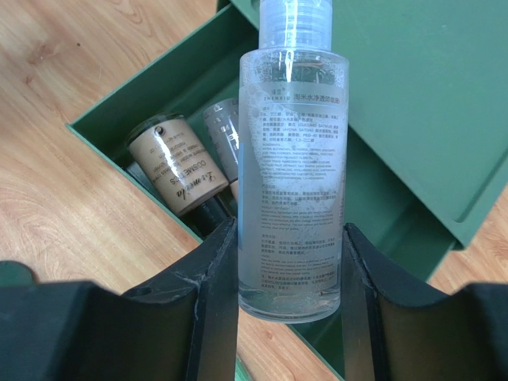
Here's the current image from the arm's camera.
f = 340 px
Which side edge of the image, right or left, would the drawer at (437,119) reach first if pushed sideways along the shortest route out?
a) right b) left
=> a)
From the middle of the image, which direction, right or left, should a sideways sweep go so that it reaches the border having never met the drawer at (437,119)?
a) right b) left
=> b)
